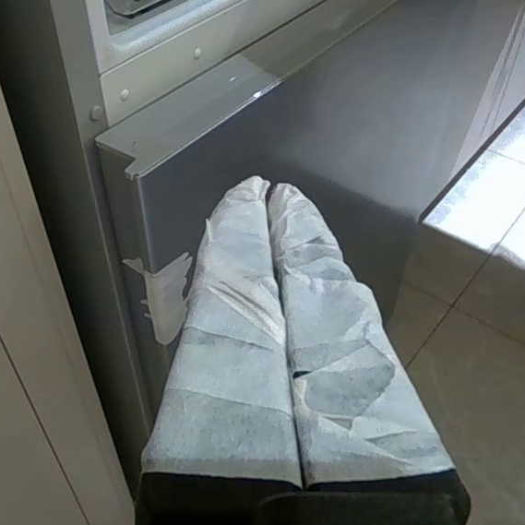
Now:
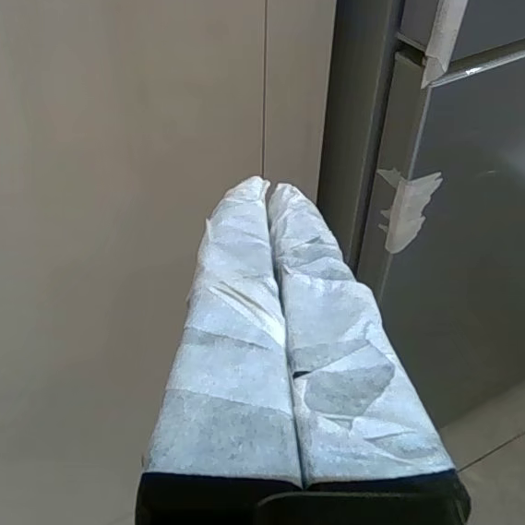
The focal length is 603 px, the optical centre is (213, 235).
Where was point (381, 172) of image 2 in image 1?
[127, 261]
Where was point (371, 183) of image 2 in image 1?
[120, 271]
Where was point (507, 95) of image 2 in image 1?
[233, 151]
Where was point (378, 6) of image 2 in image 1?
[55, 89]
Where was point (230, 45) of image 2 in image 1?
out of view
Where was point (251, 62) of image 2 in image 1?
out of view
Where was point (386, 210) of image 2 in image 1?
[143, 301]
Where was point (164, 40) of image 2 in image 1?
out of view
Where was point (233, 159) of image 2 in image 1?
out of view
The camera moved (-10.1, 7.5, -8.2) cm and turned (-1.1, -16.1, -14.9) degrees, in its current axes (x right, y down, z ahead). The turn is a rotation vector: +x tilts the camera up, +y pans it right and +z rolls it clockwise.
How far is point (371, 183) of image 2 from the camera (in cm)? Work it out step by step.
In image 1: (120, 271)
Lens distortion: small
Without the rotation = (120, 271) rotated by (1.1, 16.1, 14.9) degrees = (284, 256)
Shift in x = 284 - 371 = -87 px
Pixels from centre = 284 - 213 = 71 px
Depth = (focal length · move right - pixels from centre · move ahead) / shift = (603 · (-10.1) - 71 · (-8.2)) / (-87) = (-6090.3 - (-582.2)) / (-87) = -5508.1 / (-87) = 63.3 cm
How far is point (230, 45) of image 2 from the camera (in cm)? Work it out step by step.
In image 1: out of view, so can't triangulate
Depth by eye ≈ 47.1 cm
